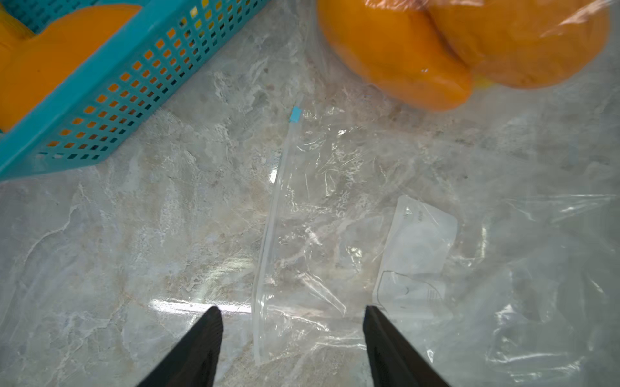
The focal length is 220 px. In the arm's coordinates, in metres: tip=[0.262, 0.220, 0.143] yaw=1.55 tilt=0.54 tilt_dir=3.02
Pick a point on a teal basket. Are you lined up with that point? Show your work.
Teal basket: at (132, 82)
Going straight down, the gripper lands at: (290, 254)
Error right in the image ≈ -0.118 m
Error up in the image ≈ 0.130 m
Image right, in the arm's axes = (cos(yaw), sin(yaw)) = (cos(1.55), sin(1.55)) = (0.021, 1.000)
Image up, in the arm's axes = (-sin(yaw), cos(yaw)) = (-1.000, 0.021)
Move = error right × image right + error up × image up = -0.118 × (0.021, 1.000) + 0.130 × (-1.000, 0.021) = (-0.132, -0.115) m
Goal = tip + move = (0.262, 0.220) + (-0.132, -0.115) = (0.130, 0.105) m
Distance to move = √((-0.132)² + (-0.115)²) = 0.175 m
Lined up (within 0.02 m)? 0.175 ≥ 0.02, so no
